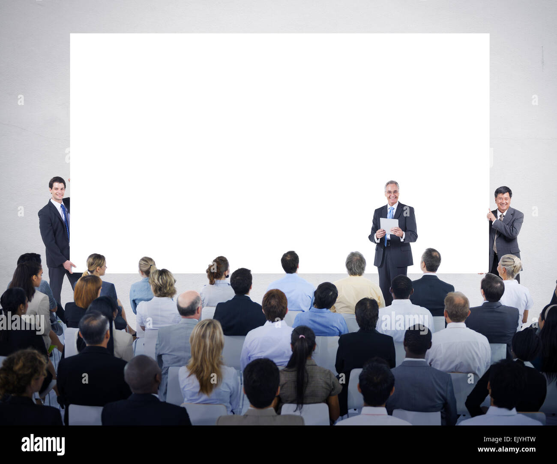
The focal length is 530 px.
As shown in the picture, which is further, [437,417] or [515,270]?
[515,270]

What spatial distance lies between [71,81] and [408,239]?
14.4ft

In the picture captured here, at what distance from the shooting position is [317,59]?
6.36 meters

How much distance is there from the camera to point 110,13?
654cm

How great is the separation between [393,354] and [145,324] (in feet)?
6.01

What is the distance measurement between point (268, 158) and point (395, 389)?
14.1 feet

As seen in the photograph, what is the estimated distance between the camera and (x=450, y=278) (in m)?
6.88

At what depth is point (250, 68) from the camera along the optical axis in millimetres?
6379

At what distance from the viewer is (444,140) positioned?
251 inches

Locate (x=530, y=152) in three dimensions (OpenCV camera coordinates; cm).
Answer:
(318, -100, 666)

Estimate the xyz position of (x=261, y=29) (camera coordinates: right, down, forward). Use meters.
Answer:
(-0.21, -2.50, 6.52)

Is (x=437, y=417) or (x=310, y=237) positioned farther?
(x=310, y=237)

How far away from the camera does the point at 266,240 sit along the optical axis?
21.3ft

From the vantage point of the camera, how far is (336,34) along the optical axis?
6371 millimetres

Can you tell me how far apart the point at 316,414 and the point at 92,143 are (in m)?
5.00

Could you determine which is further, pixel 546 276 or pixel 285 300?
pixel 546 276

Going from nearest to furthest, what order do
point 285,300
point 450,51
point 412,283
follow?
point 285,300, point 412,283, point 450,51

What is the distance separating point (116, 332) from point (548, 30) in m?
6.38

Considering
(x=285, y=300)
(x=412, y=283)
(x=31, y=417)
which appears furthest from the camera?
(x=412, y=283)

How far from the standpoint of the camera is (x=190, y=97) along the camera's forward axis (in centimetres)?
638

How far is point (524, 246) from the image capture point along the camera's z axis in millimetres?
6777

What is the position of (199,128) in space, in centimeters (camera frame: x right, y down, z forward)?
(-96, -126, 642)
